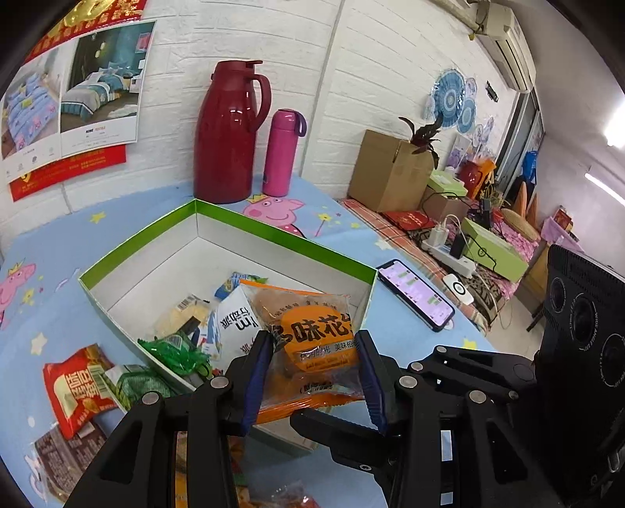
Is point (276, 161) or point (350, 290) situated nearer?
point (350, 290)

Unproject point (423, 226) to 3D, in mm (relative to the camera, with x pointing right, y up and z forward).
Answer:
(376, 165, 754)

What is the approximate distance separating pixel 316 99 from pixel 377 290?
1.727 feet

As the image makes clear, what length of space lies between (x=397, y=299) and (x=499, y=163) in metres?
2.085

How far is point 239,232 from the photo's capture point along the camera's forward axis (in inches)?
12.52

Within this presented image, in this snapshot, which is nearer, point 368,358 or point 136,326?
point 368,358

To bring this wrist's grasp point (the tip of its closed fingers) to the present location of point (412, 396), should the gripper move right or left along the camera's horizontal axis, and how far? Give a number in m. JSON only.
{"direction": "right", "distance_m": 0.034}

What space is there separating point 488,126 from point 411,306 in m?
1.554

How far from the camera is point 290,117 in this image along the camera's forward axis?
0.406 metres

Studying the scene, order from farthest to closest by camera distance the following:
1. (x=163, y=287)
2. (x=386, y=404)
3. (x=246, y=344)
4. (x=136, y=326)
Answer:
(x=163, y=287) > (x=136, y=326) > (x=246, y=344) > (x=386, y=404)

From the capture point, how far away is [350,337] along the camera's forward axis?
4.41 inches

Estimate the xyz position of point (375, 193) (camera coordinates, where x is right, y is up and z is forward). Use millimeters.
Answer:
(198, 261, 723)

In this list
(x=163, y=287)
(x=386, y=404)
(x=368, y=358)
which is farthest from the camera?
(x=163, y=287)

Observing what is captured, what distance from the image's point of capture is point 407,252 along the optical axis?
1.989 feet

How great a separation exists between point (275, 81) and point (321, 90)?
0.133m

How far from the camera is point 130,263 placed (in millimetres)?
236

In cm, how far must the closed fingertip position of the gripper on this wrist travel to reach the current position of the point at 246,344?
8.3

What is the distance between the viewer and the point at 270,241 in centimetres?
30.7

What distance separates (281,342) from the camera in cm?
10.1

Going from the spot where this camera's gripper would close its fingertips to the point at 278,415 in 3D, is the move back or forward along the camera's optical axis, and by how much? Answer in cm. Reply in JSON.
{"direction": "back", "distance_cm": 2.3}

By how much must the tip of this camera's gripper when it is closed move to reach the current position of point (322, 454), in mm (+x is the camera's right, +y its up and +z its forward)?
(9, -129, 44)

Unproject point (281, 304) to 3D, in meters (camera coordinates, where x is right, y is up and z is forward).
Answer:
(-0.015, -0.015, 0.115)

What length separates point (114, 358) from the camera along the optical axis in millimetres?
182

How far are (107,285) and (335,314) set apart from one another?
269 millimetres

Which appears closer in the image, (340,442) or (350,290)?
(340,442)

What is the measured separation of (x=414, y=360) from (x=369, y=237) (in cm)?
26.2

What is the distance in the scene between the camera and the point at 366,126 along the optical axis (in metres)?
0.664
